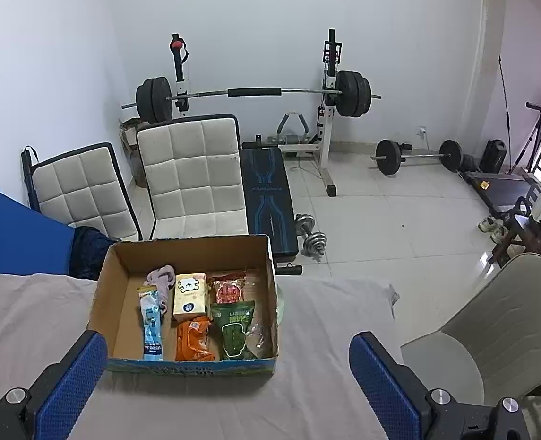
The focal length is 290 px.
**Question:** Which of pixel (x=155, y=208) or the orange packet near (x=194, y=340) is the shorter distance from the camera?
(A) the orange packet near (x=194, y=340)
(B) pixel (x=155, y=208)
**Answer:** (A) the orange packet near (x=194, y=340)

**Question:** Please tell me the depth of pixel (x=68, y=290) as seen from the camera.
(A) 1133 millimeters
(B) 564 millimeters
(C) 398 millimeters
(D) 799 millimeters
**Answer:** (B) 564 millimeters

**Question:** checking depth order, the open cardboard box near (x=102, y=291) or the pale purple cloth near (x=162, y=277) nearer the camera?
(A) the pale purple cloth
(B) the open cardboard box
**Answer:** (B) the open cardboard box

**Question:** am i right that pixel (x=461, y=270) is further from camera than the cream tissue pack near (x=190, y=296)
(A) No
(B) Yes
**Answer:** (B) Yes

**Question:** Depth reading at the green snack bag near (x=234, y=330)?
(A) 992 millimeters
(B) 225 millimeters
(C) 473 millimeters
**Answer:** (C) 473 millimeters

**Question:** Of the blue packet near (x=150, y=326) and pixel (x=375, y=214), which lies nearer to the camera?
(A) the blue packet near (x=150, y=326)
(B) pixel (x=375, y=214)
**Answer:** (A) the blue packet near (x=150, y=326)

